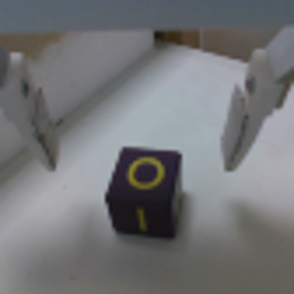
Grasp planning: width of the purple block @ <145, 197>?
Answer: I'd say 3.3 centimetres.
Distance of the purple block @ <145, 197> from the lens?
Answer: Roughly 17.1 centimetres.
